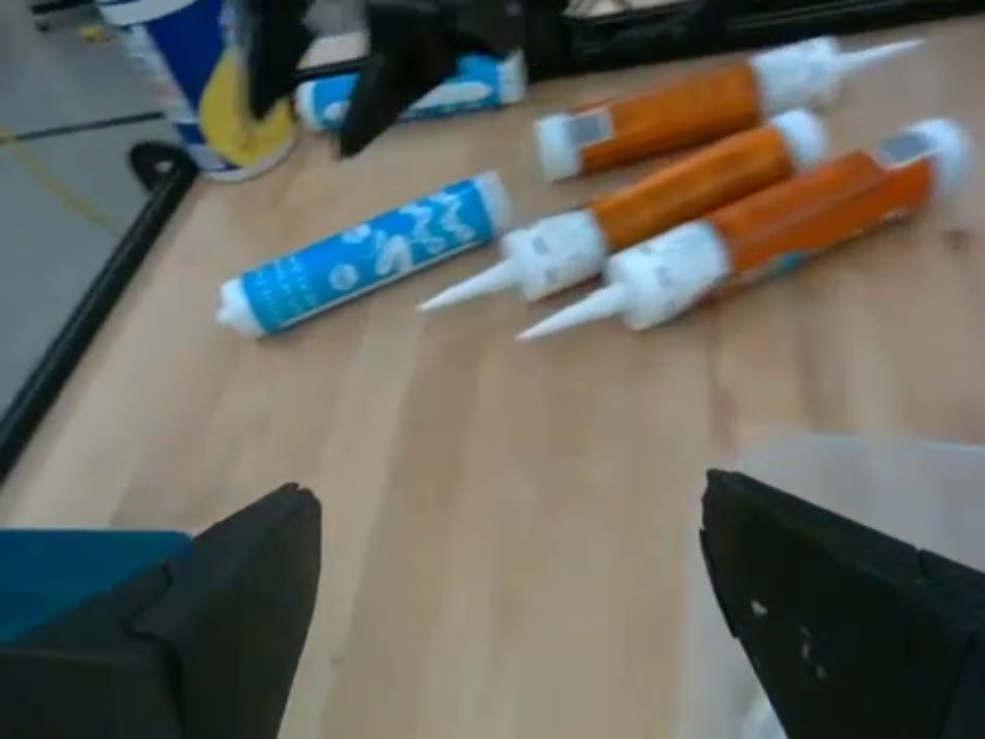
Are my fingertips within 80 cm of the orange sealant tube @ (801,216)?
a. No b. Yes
b. Yes
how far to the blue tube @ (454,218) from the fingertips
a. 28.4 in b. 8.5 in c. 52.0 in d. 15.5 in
d. 15.5 in
